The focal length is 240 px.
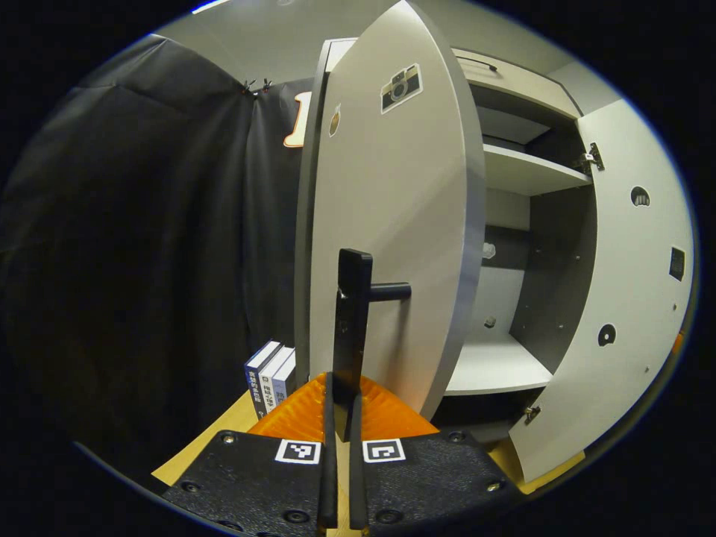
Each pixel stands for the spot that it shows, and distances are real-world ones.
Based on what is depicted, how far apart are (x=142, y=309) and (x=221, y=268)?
0.416 feet

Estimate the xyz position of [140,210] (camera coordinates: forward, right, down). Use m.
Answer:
(0.176, -0.242, -0.077)

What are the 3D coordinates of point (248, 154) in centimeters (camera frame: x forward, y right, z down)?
(27.9, -15.2, -18.7)

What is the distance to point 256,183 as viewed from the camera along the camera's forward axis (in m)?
0.281

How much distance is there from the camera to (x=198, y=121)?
20.9 centimetres

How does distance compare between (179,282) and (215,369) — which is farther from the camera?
(215,369)

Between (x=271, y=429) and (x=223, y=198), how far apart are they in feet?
1.002

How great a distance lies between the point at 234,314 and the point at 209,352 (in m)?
0.081

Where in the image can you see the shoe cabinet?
(520, 171)

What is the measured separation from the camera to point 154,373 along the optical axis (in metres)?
0.197

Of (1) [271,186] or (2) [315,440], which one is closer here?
(2) [315,440]

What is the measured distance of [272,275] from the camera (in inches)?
11.75

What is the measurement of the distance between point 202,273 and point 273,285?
10.0cm

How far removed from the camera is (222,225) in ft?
0.900

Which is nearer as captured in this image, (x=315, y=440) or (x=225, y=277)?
(x=315, y=440)

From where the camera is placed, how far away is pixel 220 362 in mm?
297

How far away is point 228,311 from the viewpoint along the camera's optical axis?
0.300 m

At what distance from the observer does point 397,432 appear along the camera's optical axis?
67 millimetres
